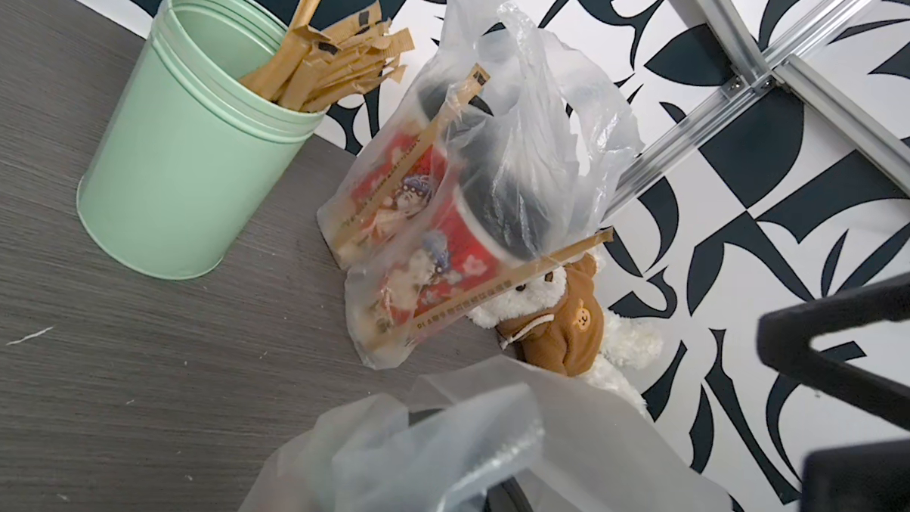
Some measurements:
1. In a 1x2 grid whose cells are indexed by increasing x, which cell contains the mint-green cup, column 1 or column 0? Format: JSON
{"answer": "column 0"}
2. For the mint-green cup to come late in a sideways sweep across the picture, which side should the sweep start on, right or left? Format: JSON
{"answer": "right"}
